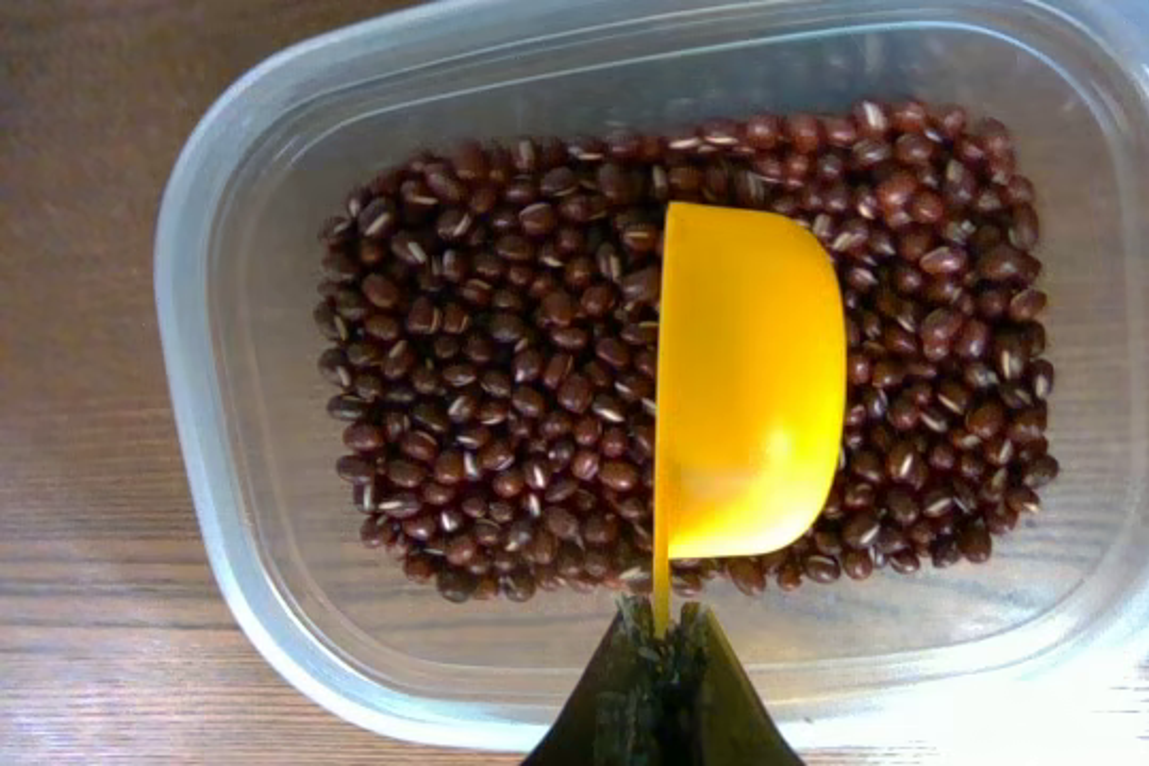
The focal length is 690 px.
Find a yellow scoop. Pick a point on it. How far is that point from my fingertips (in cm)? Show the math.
Where the fingertips would meet: at (673, 636), depth ≈ 9.5 cm
Yellow scoop: at (754, 332), depth ≈ 10.9 cm
Forward = object depth − fingertip depth = 10.9 − 9.5 = 1.4 cm
Right of the fingertips ≈ 1.3 cm
Down from the fingertips ≈ -4.3 cm
Distance = √(forward² + right² + down²) = √(1.4² + 1.3² + (-4.3)²) = 4.7 cm
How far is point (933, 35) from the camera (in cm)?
15.9
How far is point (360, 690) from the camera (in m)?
0.201
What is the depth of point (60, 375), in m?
0.200
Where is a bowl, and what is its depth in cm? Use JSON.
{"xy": [447, 673], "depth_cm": 19.7}
